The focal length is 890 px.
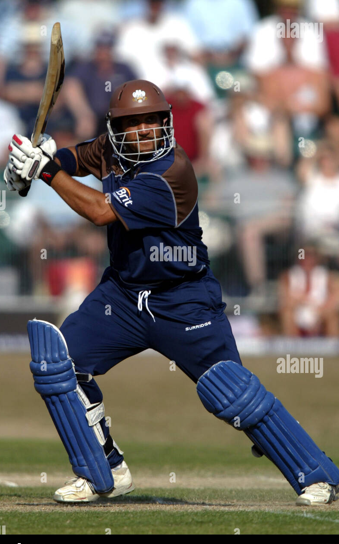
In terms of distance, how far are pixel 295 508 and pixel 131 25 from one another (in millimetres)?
10792

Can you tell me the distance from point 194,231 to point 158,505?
1.58m

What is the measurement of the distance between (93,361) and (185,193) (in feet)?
3.63

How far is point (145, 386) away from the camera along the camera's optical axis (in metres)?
11.5

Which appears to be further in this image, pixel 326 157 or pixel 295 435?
pixel 326 157

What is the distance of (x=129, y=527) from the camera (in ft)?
14.2

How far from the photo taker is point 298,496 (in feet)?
16.5

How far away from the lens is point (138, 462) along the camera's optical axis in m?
7.60

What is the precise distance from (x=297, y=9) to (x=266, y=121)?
219cm

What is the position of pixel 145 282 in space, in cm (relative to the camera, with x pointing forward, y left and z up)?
(517, 14, -6)

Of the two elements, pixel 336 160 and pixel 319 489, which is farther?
pixel 336 160

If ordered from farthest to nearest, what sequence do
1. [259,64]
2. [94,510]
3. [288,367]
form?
[259,64] → [288,367] → [94,510]

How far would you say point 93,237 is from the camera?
12.7 metres

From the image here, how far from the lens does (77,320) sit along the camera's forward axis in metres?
5.25

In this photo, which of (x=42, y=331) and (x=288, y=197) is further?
(x=288, y=197)

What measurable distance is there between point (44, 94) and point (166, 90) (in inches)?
338

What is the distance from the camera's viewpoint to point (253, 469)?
737cm

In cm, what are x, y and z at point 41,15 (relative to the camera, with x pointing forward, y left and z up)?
(1416, 202, 406)

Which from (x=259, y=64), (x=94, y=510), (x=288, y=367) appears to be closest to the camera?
(x=94, y=510)

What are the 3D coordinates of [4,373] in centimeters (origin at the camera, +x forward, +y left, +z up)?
(1199, 221, -136)

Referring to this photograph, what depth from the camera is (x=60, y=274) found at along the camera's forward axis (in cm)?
1270

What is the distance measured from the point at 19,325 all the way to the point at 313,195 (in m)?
4.55

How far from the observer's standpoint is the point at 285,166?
13.1 metres
